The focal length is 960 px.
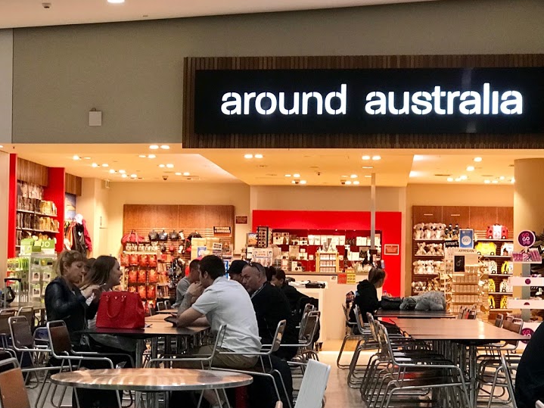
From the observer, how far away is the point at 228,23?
11.3 m

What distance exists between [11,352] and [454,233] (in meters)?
12.8

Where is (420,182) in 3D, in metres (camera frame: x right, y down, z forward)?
(3.11, -0.46, 20.00)

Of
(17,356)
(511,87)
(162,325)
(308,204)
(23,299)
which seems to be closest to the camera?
(162,325)

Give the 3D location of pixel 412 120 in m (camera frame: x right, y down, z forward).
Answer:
(1.60, -0.95, 10.88)

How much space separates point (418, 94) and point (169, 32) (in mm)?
3043

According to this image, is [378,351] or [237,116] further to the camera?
[237,116]

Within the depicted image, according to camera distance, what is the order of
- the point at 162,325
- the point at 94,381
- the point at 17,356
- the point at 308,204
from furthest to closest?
the point at 308,204 → the point at 17,356 → the point at 162,325 → the point at 94,381

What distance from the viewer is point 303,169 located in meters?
15.1

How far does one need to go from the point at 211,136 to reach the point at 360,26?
2.15m

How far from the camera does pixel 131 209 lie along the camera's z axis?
821 inches

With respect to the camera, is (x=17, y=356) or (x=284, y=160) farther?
(x=284, y=160)

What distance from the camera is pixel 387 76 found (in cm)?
1093

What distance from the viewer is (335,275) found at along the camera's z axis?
15.9 m

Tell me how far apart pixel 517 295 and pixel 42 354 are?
6425 mm

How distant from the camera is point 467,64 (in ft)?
35.6

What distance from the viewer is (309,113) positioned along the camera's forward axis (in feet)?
36.1

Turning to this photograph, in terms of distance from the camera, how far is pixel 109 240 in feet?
68.0

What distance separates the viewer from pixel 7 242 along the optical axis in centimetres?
1365

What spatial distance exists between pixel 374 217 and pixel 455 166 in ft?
6.24

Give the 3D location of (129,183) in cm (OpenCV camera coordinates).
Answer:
(-309, -44, 2089)

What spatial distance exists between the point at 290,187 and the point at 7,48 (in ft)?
27.0

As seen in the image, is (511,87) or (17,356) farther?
(511,87)
